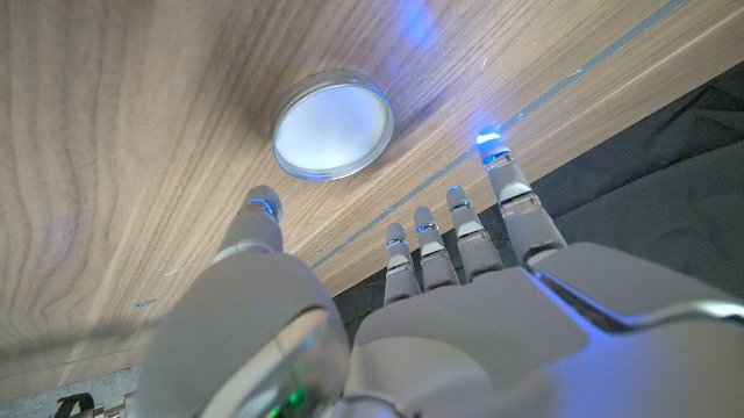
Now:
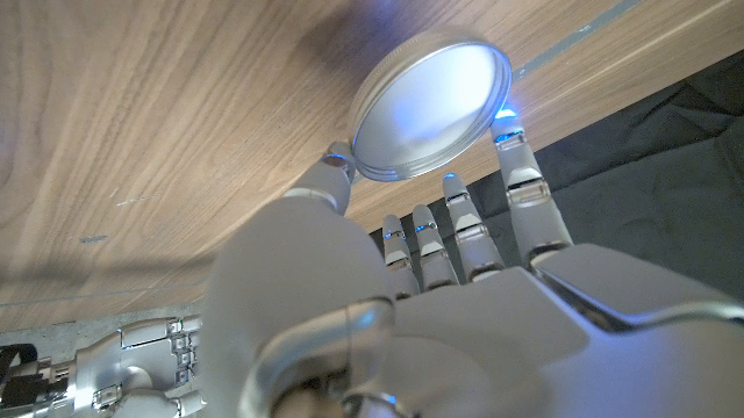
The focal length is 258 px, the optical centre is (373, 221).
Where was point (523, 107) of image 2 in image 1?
[530, 139]
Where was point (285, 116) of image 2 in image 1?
[301, 189]
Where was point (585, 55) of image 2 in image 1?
[583, 88]
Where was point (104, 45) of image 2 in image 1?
[156, 171]
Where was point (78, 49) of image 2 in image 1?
[137, 177]
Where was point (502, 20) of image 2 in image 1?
[491, 83]
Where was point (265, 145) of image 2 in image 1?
[286, 212]
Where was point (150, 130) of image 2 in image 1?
[191, 219]
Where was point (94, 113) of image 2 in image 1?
[148, 215]
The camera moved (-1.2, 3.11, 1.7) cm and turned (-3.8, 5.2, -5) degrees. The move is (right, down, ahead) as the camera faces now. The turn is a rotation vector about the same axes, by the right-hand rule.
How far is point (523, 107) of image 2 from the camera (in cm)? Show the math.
Same point in image 1: (530, 139)
Lens distortion: small, but non-square pixels can throw off triangulation
Depth ≈ 34.3 cm
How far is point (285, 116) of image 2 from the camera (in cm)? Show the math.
Same point in image 1: (301, 189)
Lens distortion: small, but non-square pixels can throw off triangulation
Depth ≈ 22.1 cm
